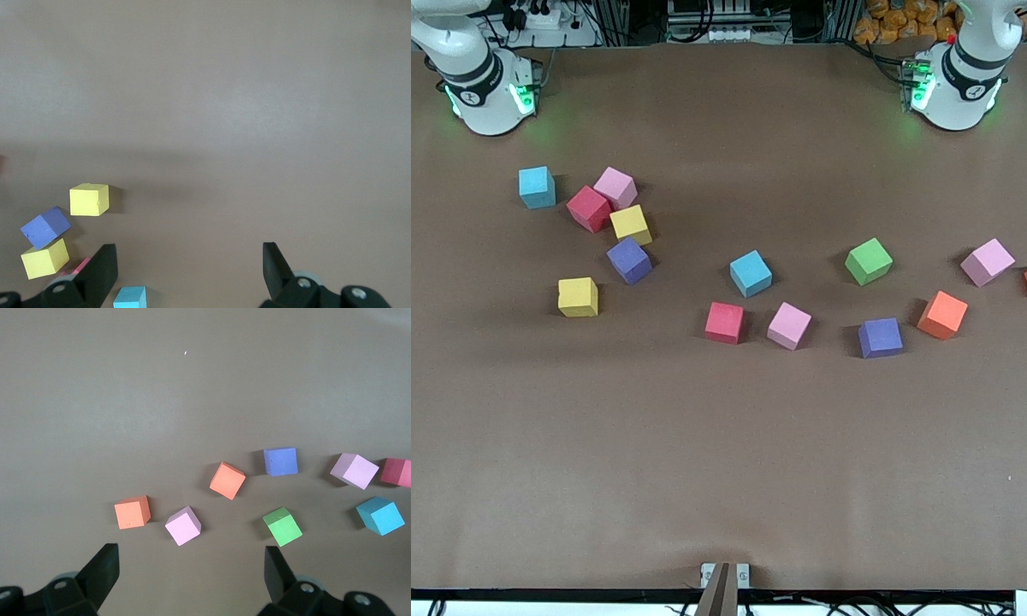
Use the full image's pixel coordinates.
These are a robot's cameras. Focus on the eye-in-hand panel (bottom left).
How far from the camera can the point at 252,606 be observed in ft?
2.17

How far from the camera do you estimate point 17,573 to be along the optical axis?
66.4 cm

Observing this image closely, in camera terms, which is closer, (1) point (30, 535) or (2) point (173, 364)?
(2) point (173, 364)

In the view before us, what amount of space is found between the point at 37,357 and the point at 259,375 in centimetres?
53.8

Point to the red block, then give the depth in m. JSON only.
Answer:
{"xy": [398, 472], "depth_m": 0.564}

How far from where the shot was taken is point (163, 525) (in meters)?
0.64

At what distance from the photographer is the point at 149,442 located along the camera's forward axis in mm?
617

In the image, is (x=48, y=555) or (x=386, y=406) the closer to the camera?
(x=386, y=406)

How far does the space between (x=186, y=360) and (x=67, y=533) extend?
1.762ft

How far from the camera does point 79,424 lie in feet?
2.02

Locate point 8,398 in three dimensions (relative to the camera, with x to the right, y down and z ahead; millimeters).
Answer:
(-493, -164, 610)

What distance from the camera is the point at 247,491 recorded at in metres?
0.63

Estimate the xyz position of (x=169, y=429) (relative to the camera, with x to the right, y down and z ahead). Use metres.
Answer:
(-0.092, -0.086, 0.612)

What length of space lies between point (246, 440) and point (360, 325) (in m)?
0.37

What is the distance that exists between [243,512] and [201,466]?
0.16 meters

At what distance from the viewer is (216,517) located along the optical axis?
2.086 feet

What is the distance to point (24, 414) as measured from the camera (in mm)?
613
